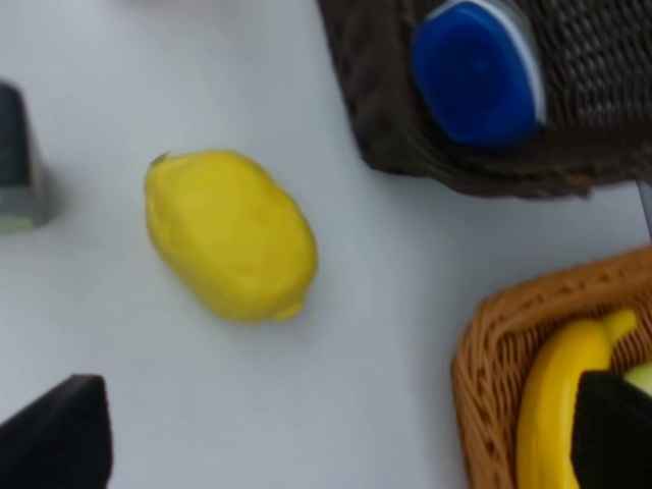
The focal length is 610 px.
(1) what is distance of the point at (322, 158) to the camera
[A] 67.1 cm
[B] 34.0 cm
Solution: B
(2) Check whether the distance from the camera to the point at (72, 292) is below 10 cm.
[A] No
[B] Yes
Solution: A
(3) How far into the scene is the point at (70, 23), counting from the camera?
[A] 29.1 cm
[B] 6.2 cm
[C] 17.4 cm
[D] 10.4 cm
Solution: A
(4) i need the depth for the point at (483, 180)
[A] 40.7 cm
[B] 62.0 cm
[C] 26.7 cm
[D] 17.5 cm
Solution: C
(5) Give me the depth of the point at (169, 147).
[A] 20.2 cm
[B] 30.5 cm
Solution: B
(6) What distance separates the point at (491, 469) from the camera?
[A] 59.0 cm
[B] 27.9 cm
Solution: B
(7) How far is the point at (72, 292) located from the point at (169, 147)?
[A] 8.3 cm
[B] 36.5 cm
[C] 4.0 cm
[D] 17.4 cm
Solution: A
